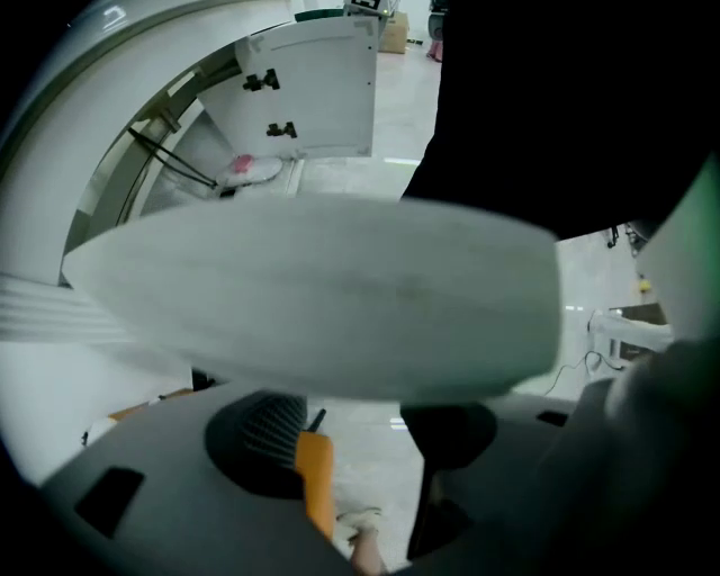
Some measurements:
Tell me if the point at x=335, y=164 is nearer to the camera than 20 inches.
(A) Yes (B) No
B
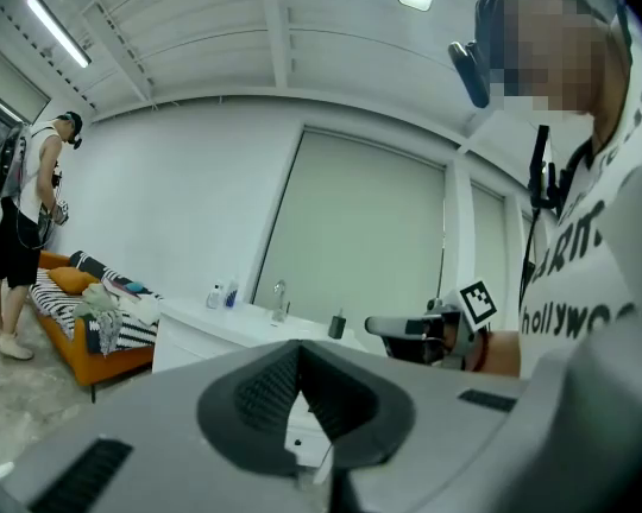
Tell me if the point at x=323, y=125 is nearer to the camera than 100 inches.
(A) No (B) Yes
B
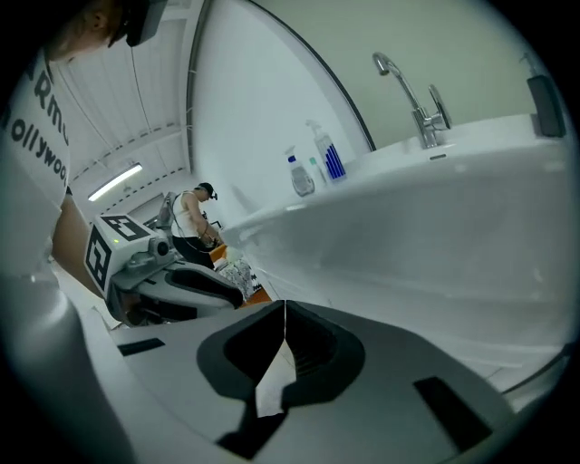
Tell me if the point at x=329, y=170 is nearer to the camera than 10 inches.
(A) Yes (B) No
B
